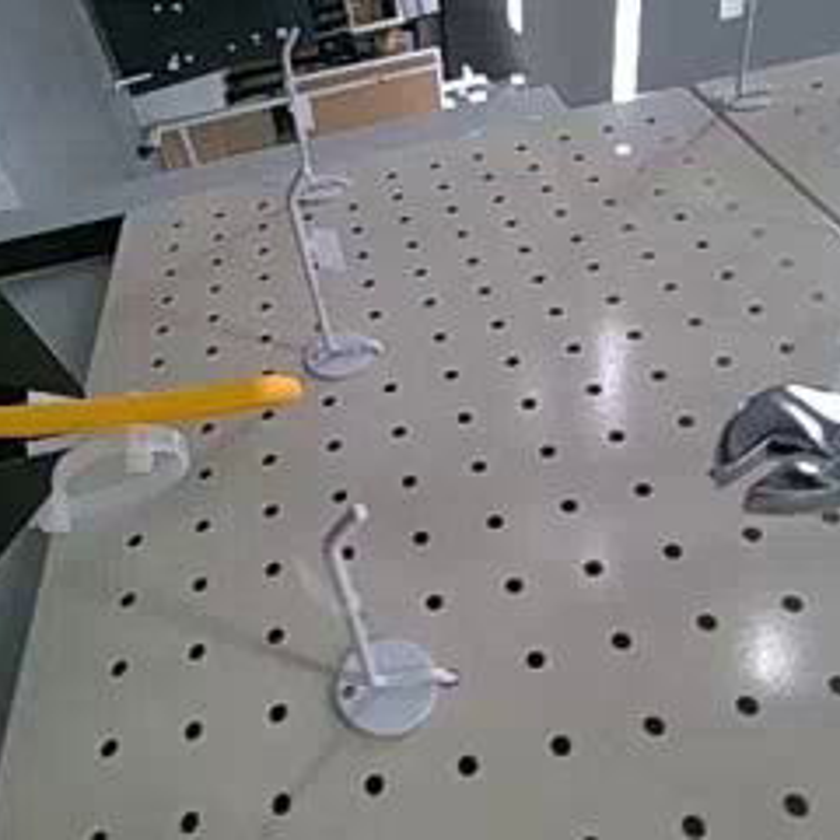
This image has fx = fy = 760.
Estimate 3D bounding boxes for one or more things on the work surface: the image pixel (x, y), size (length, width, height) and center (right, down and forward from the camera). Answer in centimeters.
- white metal hook: [355, 516]; [1.4, 0.6, 10.1]; [-1.3, 5.7, 21.0] cm

